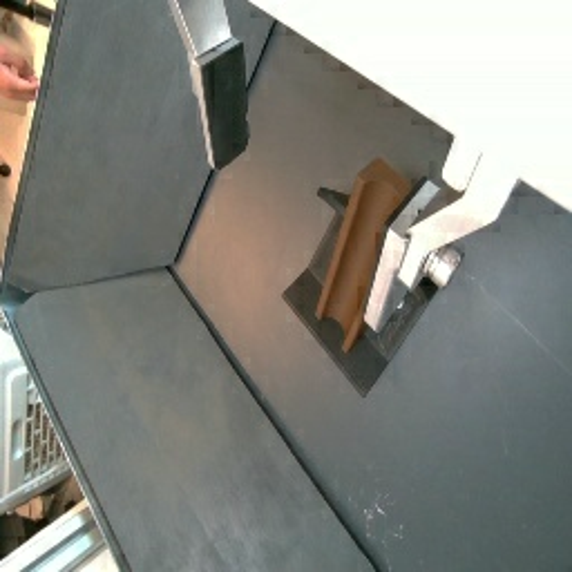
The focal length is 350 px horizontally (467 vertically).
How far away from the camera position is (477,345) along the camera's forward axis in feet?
1.072

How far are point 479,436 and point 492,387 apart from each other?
0.039m

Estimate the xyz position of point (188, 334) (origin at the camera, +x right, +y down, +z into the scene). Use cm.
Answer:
(-12.6, 5.0, 48.5)

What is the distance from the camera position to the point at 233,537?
39.6 cm

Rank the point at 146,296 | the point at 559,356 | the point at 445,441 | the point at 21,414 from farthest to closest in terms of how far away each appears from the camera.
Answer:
the point at 21,414 > the point at 146,296 > the point at 445,441 > the point at 559,356

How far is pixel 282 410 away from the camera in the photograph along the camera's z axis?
1.454 feet

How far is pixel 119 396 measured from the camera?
0.454 m

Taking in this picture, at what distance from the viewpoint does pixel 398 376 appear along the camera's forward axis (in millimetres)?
366

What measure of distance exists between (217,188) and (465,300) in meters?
0.315

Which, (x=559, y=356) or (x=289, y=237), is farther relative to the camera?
(x=289, y=237)

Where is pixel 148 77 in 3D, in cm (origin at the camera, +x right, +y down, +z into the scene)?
(-15.5, -18.6, 41.1)

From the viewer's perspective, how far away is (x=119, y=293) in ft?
1.669

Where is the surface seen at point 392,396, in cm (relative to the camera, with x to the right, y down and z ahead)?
(12.0, 8.9, 37.1)

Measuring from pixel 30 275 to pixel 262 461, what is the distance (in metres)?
0.385

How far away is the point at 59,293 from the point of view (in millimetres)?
510

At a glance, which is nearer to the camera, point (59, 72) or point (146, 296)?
point (59, 72)

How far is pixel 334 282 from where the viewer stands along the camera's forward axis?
336mm

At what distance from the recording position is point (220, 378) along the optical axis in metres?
0.462

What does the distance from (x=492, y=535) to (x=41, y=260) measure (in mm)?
601

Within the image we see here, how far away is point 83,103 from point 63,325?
0.756 feet

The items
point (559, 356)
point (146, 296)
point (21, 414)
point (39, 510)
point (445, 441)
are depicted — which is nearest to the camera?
point (559, 356)

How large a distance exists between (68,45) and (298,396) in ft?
1.325

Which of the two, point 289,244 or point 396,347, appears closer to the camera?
point 396,347
